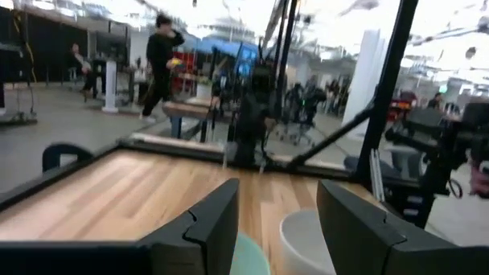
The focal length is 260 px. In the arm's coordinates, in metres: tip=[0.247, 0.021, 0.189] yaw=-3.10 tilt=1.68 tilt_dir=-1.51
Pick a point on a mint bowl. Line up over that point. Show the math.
Mint bowl: pixel (251, 257)
Going straight down, the gripper lands: below the image
Offset right in the image ≈ 0.004 m
Offset up in the image ≈ 0.151 m
Image right, in the arm's axes = (cos(yaw), sin(yaw)) = (cos(-3.10), sin(-3.10)) = (-0.999, -0.042)
Image up, in the arm's axes = (-sin(yaw), cos(yaw)) = (0.042, -0.999)
Move = offset right * image right + offset up * image up = 0.004 * (-0.999, -0.042) + 0.151 * (0.042, -0.999) = (0.002, -0.151) m
Target = tip + move = (0.247, 0.021) + (0.002, -0.151) = (0.249, -0.130) m
Distance to move = sqrt(0.002^2 + (-0.151)^2) = 0.151 m
Already lined up (within 0.02 m)? 0.151 >= 0.02, so no
